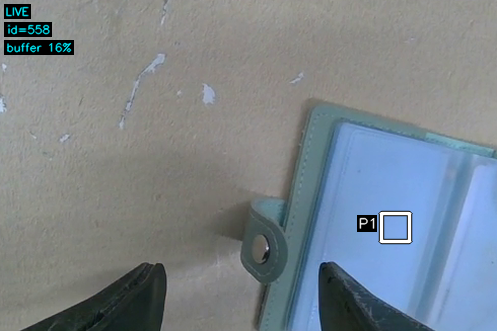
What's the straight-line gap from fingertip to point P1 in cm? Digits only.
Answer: 8.3
